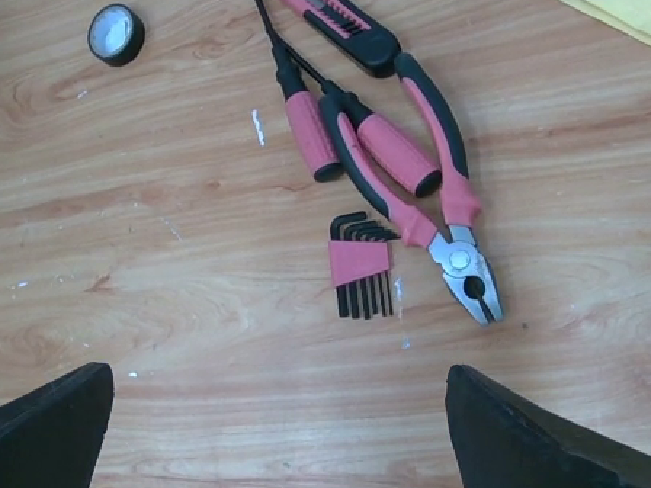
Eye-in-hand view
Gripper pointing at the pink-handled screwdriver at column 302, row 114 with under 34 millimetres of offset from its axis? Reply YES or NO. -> NO.
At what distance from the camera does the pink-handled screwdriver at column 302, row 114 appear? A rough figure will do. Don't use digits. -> Three hundred thirty-seven millimetres.
